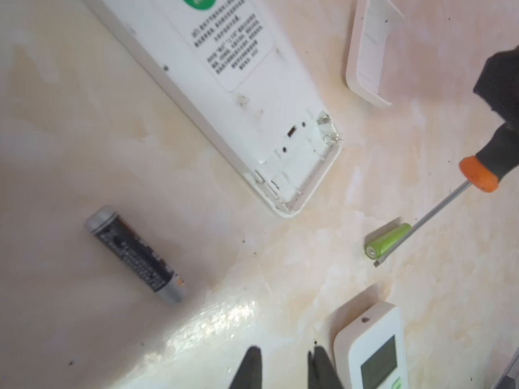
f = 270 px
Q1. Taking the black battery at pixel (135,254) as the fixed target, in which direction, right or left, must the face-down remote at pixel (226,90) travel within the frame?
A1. left

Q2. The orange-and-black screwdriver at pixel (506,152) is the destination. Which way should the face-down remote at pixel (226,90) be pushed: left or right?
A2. right

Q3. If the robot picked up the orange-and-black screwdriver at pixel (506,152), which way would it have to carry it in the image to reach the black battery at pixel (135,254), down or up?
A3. down

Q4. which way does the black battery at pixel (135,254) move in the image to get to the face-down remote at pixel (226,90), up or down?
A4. up

